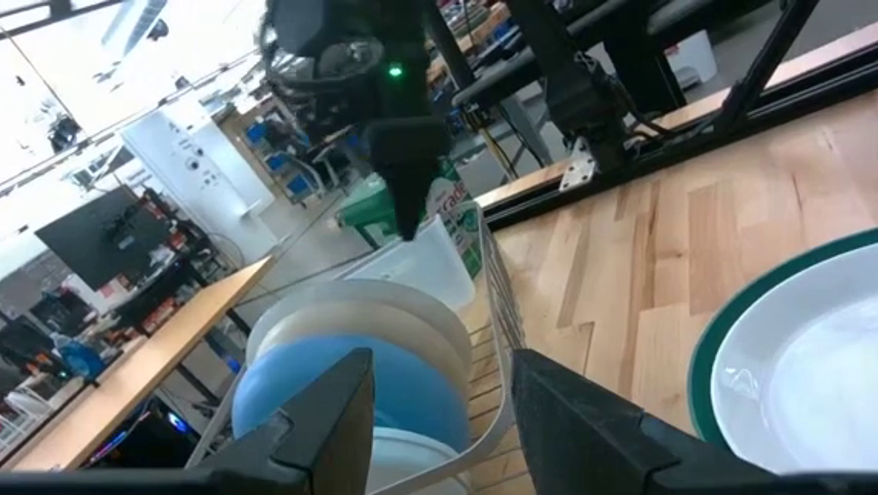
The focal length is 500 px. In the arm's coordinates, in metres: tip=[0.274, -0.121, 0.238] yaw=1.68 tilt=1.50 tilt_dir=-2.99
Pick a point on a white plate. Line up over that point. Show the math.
White plate: pixel (405, 454)
Spot straight below the gripper: below the picture
Gap right in the picture: about -0.091 m
Gap up in the picture: about 0.144 m
Picture right, in the arm's axes = (cos(yaw), sin(yaw)) = (cos(1.68), sin(1.68)) = (-0.109, 0.994)
Picture up, in the arm's axes = (-sin(yaw), cos(yaw)) = (-0.994, -0.109)
Move = gap right * picture right + gap up * picture up = -0.091 * (-0.109, 0.994) + 0.144 * (-0.994, -0.109) = (-0.133, -0.106) m
New position = tip + move = (0.274, -0.121) + (-0.133, -0.106) = (0.141, -0.227) m
Distance to move = sqrt((-0.133)^2 + (-0.106)^2) = 0.170 m
Lined up already (within 0.02 m)? 0.170 >= 0.02, so no
